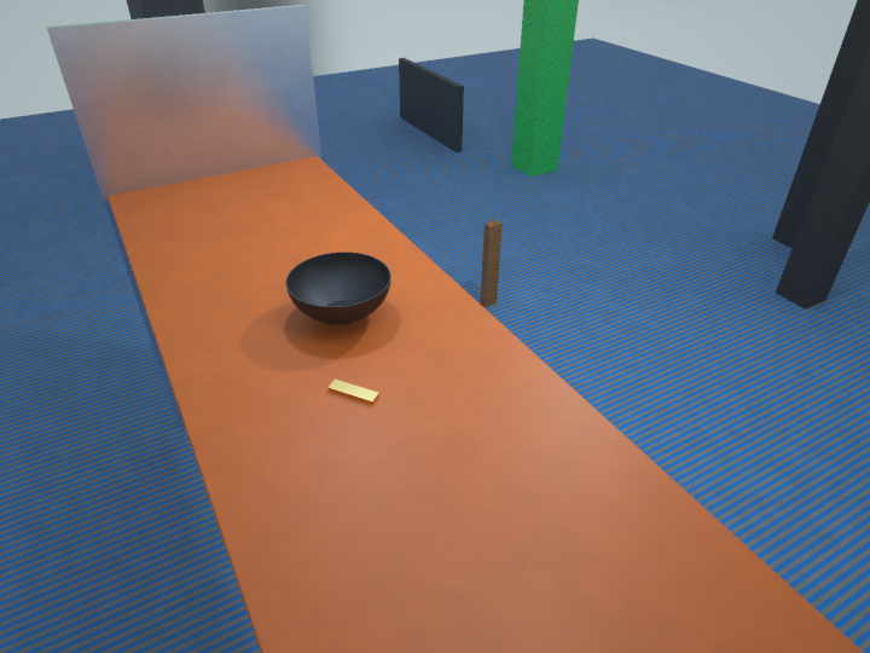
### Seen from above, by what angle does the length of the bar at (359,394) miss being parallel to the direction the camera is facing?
About 66 degrees.

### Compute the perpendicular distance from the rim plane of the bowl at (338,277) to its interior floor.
About 7.0cm.

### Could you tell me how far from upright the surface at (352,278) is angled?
About 41 degrees.

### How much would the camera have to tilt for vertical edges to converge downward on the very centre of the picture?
About 54 degrees.

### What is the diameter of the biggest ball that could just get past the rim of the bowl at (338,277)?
About 17.0cm.

